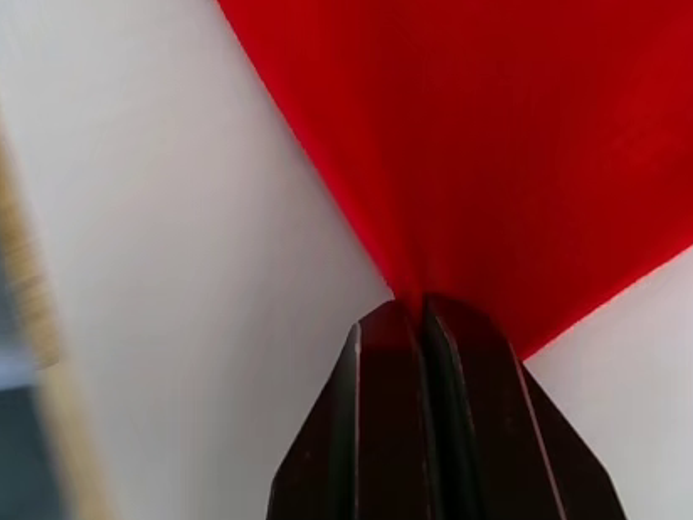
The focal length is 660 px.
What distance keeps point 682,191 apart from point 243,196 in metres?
0.068

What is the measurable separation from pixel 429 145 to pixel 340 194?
0.015 meters

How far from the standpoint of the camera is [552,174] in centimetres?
9.5

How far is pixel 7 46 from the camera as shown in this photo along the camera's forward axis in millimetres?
120

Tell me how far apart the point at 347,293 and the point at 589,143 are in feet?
0.141

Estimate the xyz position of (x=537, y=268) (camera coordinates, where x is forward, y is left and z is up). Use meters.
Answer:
(0.094, -0.028, -0.001)

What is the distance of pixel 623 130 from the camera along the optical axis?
0.095 metres

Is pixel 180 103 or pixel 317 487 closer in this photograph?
pixel 317 487

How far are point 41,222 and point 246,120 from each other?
0.126 ft

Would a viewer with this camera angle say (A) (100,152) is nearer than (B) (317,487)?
No

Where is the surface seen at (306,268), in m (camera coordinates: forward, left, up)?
(0.105, 0.006, -0.001)

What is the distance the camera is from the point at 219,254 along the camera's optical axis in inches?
4.21

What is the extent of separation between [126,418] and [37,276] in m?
0.029

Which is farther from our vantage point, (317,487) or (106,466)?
(106,466)

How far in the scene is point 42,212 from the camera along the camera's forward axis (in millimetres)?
112

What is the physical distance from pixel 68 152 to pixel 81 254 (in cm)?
1.8

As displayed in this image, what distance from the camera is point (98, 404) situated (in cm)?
10.2

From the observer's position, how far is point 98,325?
104 mm

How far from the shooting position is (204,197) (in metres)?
0.108

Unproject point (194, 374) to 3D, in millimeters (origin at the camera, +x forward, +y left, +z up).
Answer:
(104, 24, -18)

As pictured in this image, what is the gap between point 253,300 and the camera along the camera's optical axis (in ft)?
0.346
